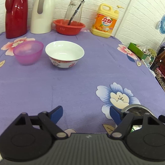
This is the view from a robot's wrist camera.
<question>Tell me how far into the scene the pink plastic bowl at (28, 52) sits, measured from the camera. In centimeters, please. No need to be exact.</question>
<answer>~29 centimeters</answer>
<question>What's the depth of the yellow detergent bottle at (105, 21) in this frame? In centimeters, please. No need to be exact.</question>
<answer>~50 centimeters</answer>
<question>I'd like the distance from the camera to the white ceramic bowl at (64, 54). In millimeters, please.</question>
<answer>~298 millimeters</answer>
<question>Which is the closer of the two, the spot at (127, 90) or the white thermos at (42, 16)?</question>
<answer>the spot at (127, 90)</answer>
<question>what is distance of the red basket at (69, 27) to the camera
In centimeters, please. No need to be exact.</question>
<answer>~41 centimeters</answer>
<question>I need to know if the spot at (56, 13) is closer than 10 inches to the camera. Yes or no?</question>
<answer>no</answer>
